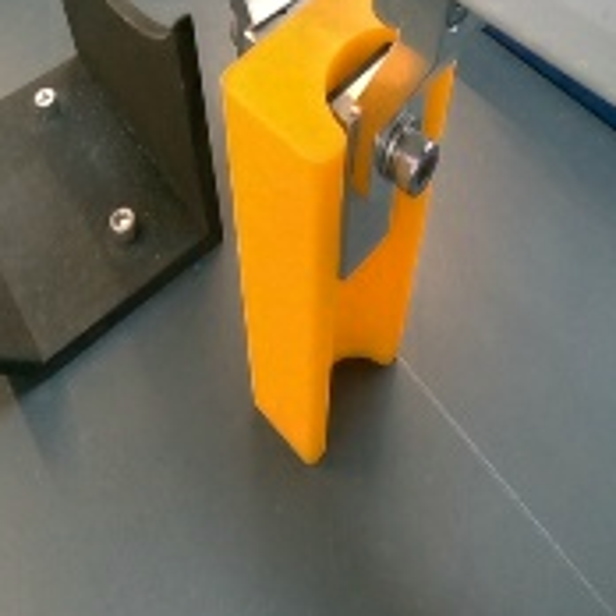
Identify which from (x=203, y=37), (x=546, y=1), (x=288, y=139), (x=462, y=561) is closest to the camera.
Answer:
(x=546, y=1)

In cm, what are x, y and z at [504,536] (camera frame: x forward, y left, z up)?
(17.0, -6.0, -5.3)

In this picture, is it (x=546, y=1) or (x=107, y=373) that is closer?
(x=546, y=1)

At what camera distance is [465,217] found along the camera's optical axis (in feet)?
0.753

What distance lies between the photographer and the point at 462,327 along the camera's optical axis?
0.672ft

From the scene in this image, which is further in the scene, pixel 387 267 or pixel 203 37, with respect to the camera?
pixel 203 37

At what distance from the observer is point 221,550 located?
0.168m

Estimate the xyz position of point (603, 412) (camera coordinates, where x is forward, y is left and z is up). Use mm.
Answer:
(188, -100, -27)

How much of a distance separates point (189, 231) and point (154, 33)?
0.059 meters

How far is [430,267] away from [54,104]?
176mm

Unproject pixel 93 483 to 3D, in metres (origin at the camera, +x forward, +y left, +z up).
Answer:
(0.178, 0.070, -0.043)

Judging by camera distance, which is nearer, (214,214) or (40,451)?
(40,451)

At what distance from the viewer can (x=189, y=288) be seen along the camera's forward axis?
21.4 cm

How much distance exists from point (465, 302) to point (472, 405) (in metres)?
0.033

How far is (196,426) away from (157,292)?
48 mm

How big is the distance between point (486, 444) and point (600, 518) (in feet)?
0.121

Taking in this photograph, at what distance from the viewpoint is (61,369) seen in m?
0.198

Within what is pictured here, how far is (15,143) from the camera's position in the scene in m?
0.243

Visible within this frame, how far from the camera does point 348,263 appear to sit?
0.463 ft

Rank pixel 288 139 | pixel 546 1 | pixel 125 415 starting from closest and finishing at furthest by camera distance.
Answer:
pixel 546 1 < pixel 288 139 < pixel 125 415

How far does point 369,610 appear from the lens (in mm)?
160

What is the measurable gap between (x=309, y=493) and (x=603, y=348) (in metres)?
0.113

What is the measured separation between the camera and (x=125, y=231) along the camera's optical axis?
21.1 centimetres
